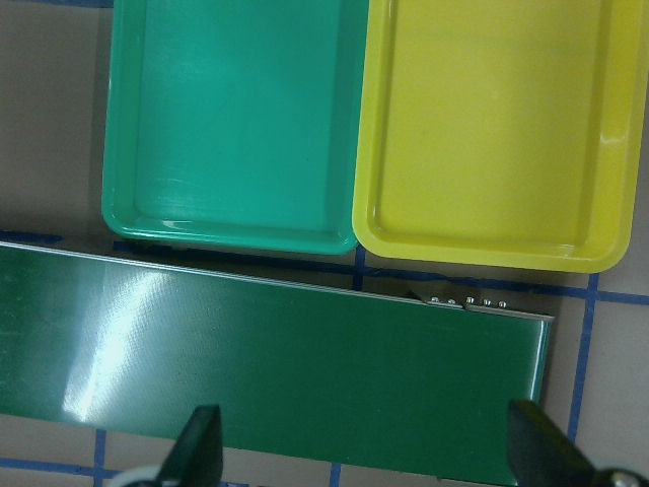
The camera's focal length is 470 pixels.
From this vantage point, how far off is point <534, 77>? No need to be exact.
=> Approximately 0.46 m.
Between point <326, 472> and point <411, 397>, how far is it? No need to be exact.
=> Approximately 0.15 m.
How far is point <53, 220> located from point <453, 380>? No need to be exact.
=> Approximately 0.42 m.
Checking: how far is point <203, 328> from my camera right now? No need to be exact.
=> Approximately 0.41 m.
Would you say point <411, 397> lies more than 0.2 m from where the camera is? Return a boolean.
=> True
How much distance separates the camera from point <53, 220>? No need to be exact.
=> Approximately 0.47 m.
Estimate depth: point <453, 380>. No need to be exact.
=> Approximately 0.41 m.
Of point <326, 472> and point <409, 460>, which has the smaller depth?
=> Point <409, 460>.
